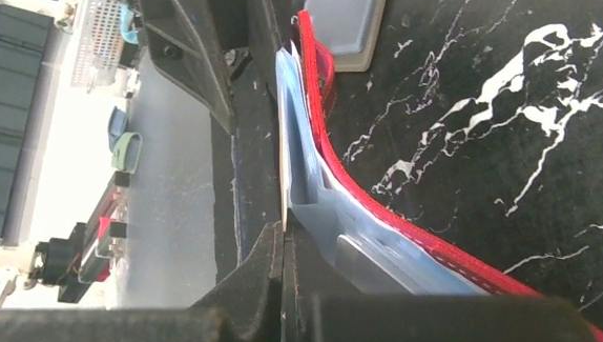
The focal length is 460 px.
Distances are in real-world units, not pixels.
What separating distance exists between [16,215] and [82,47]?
4.917 ft

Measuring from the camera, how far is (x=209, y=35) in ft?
0.627

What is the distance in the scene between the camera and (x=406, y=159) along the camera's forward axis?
27.6 centimetres

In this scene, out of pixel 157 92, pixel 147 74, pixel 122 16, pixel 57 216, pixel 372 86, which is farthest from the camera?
pixel 57 216

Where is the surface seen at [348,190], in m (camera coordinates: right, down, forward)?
(0.014, 0.006, 0.142)

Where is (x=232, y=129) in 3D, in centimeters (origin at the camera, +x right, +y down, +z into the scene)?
(-3.0, -1.8, 19.7)

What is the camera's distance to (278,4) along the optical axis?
0.666 ft

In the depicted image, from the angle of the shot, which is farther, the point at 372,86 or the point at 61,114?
the point at 61,114

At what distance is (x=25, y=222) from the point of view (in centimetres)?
213.2

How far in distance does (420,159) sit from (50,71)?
285.6 cm

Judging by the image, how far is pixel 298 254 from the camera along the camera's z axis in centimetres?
10.9

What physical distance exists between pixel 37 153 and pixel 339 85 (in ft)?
7.951

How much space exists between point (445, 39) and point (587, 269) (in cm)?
14.7

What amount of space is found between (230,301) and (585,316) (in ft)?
0.525

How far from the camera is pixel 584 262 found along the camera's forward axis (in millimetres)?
182

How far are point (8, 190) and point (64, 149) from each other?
33.3cm

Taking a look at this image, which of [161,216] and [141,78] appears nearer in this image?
[161,216]

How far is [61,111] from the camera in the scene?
2459mm

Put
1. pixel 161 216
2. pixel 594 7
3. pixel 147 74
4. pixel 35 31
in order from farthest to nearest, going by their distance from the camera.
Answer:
pixel 35 31 → pixel 147 74 → pixel 161 216 → pixel 594 7

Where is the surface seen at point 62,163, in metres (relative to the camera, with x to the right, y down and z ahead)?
(-1.235, -0.038, 2.313)

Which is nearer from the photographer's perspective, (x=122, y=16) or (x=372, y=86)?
(x=372, y=86)

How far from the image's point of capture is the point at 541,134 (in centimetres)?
20.8

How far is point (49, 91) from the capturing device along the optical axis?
254.1 cm
